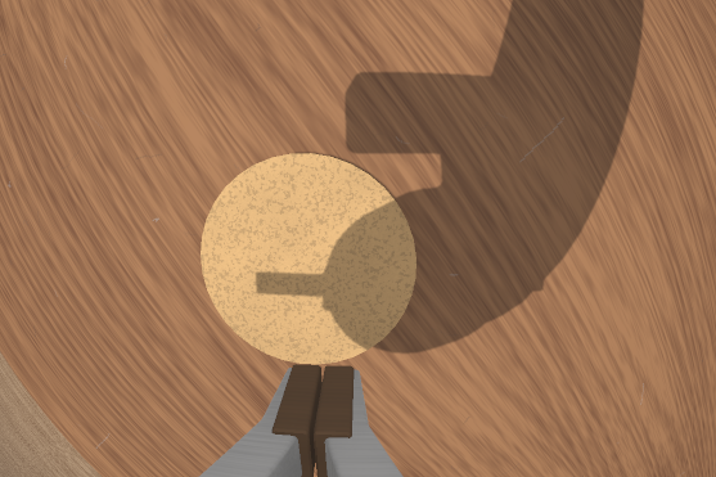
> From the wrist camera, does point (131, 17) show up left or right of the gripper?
left
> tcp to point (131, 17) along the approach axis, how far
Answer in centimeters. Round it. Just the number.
6
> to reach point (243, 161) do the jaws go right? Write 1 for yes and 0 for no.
0
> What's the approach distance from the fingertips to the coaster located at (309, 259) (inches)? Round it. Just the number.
2
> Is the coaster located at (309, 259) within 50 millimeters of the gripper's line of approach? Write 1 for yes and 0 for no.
1
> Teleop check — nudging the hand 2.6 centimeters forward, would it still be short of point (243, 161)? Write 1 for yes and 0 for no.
1
